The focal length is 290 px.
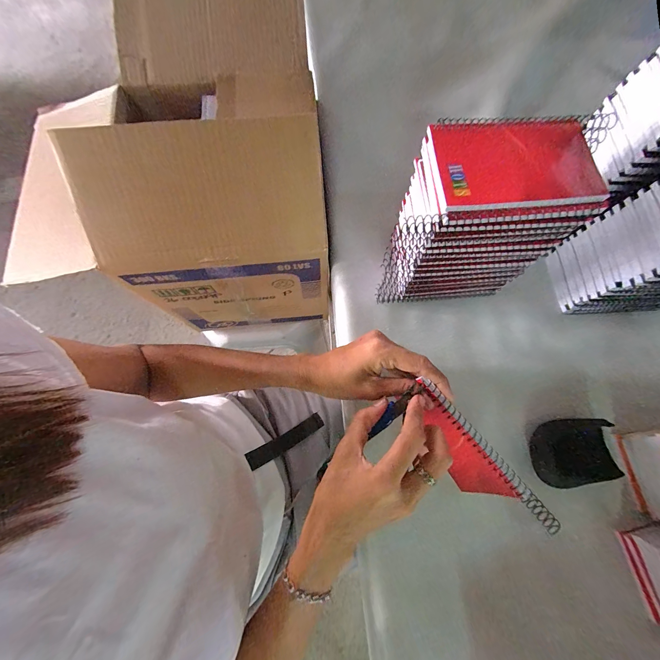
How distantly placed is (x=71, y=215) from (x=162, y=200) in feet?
2.059

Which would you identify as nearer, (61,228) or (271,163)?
(271,163)

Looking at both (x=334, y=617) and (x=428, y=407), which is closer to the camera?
(x=428, y=407)

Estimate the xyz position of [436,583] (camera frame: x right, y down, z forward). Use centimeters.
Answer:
(10.6, 25.3, 29.5)

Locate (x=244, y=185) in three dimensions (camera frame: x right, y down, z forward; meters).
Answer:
(-0.097, -0.164, 0.333)

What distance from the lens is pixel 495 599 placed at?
0.297 meters

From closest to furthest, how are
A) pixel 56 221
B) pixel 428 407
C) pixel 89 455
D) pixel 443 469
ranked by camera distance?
pixel 89 455 → pixel 443 469 → pixel 428 407 → pixel 56 221

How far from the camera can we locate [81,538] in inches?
6.69

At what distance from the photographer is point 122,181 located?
31.4 cm

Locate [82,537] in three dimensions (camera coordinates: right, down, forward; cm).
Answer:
(-14.4, 12.0, 17.1)

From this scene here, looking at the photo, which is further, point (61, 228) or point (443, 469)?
point (61, 228)

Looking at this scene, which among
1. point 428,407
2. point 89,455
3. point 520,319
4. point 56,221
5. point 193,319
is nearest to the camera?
point 89,455

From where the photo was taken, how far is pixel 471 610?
28.9 cm

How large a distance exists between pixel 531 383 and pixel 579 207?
21.0 centimetres

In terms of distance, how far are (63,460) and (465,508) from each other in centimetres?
35.3

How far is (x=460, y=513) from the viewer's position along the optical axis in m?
0.315

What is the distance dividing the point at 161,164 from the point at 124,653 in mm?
396

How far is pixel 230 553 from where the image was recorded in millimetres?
274

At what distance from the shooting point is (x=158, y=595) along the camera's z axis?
204mm

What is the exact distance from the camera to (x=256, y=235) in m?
0.353

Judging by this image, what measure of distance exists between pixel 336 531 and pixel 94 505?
0.175m

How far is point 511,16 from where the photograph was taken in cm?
58.3

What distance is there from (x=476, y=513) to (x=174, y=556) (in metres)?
0.290
